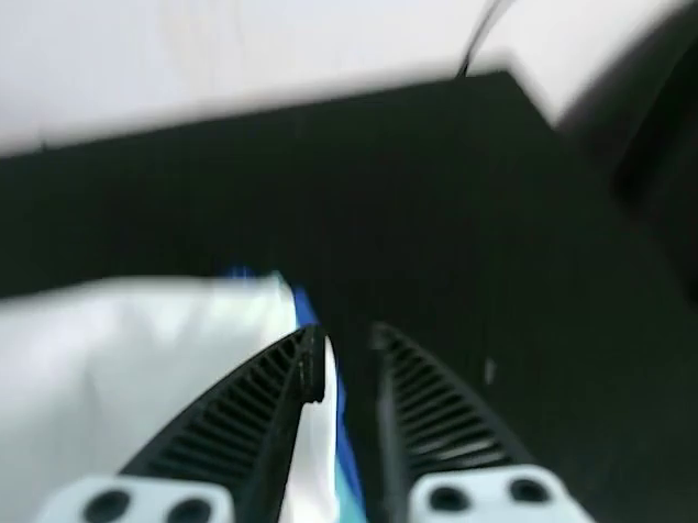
Give me the depth of the white shirt at (129, 373). In inches, please. Just the number.
9.9
What is the depth value of the surface at (421, 224), in inches? Just the number.
12.7
The surface at (321, 174): less than 25 inches from camera? True or false?
true
What is the depth value of the surface at (429, 48), in inches? Just the number.
14.9
Which would the camera see as farther away: the surface at (170, 316) or the surface at (301, 21)?
surface at (301, 21)
Give the 3D distance separating the white shirt at (129, 373) and the surface at (170, 316). In inches, please. Just the number.
1.4
Could you estimate how far the surface at (161, 243) is from the camera, in inches? Just the number.
11.3
Can you tell how far the surface at (525, 510) is from the camera, in inches? Just the number.
3.0
